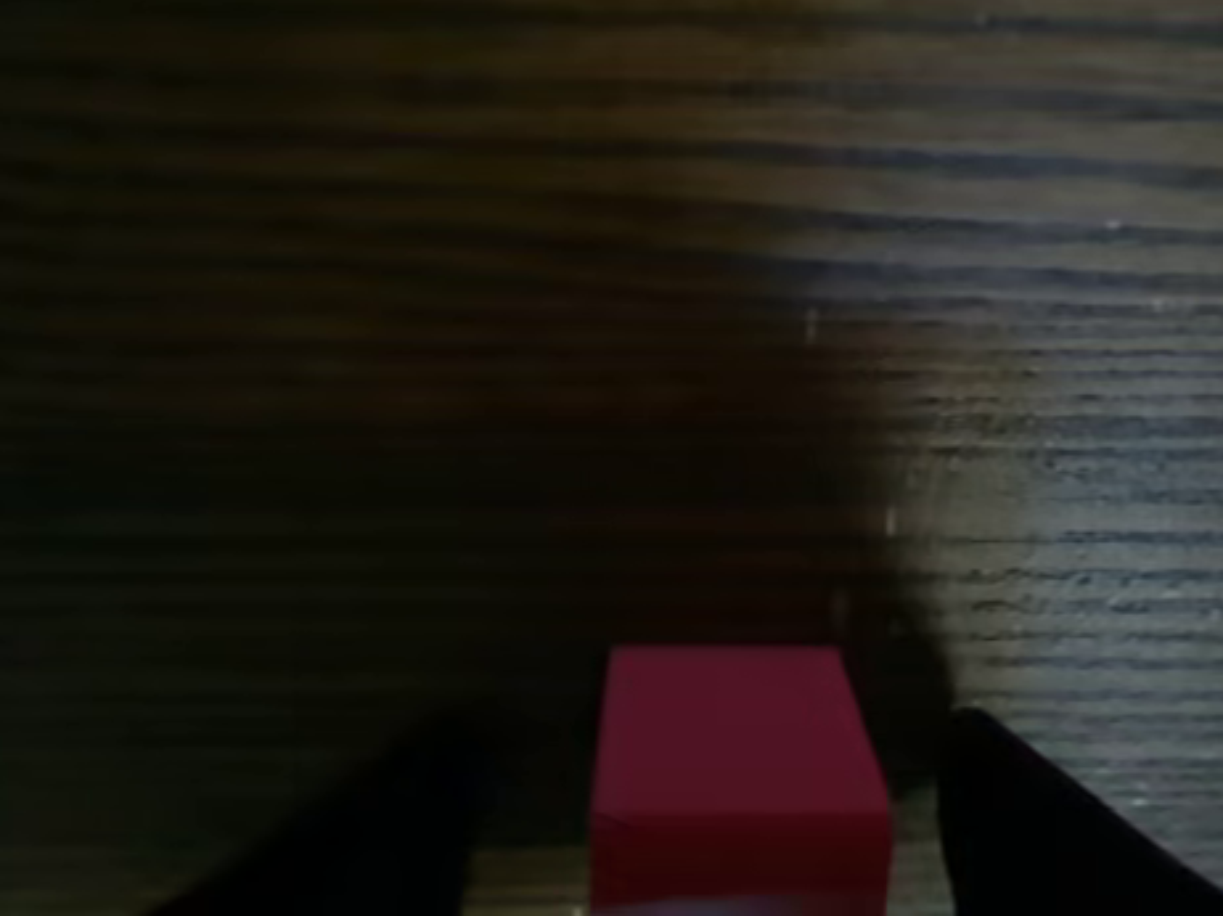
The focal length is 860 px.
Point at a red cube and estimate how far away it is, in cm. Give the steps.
Position in the image: (737, 819)
Edge pixels: (596, 780), (882, 780)
Apparent size = 882 - 596 = 286 px
Real size ~ 2.5 cm
Depth = focal length * real size / apparent size = 860 * 2.5 / 286 = 7.5 cm
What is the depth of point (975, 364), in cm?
8.8
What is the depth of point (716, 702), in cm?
8.6
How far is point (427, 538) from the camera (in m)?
0.09
